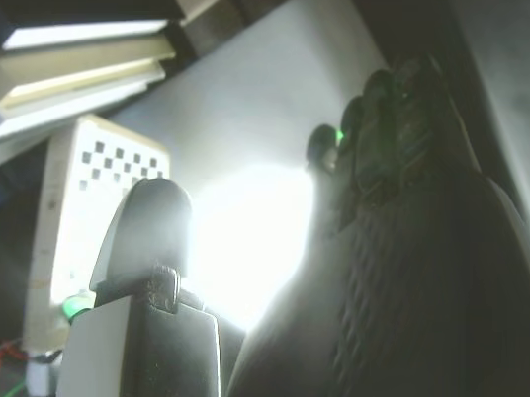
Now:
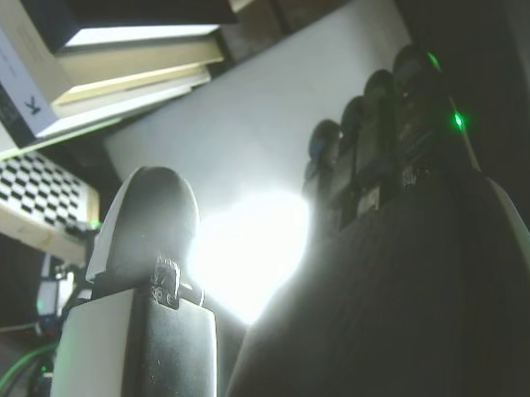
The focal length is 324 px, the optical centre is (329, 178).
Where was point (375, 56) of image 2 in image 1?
[329, 45]
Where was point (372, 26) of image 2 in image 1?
[324, 15]
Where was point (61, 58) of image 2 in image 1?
[1, 60]
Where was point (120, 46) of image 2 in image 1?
[62, 46]
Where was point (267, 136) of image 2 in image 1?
[232, 130]
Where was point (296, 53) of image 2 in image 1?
[252, 46]
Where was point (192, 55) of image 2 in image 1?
[141, 52]
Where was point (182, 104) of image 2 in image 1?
[145, 104]
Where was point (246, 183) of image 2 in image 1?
[216, 178]
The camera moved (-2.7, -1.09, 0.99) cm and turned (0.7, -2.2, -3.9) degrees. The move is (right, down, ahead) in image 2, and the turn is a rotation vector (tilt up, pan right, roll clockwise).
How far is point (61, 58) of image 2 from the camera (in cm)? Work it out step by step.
In image 1: (1, 60)
Lens distortion: too large to triangulate
Depth ≈ 18.7 cm
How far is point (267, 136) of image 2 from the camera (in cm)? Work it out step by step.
In image 1: (232, 130)
Lens distortion: small
Without the rotation = (232, 130) rotated by (-0.7, 2.2, 3.9) degrees = (249, 129)
Parallax in x = 249 − 267 = -18 px
Pixels from centre = 249 − 329 = -80 px
Depth = (focal length × move right − pixels from centre × move ahead) / parallax = (324 × (-2.7) − (-80) × 0.99) / (-18) = (-874.8 − (-79.2)) / (-18) = -795.6 / (-18) = 44.2 cm
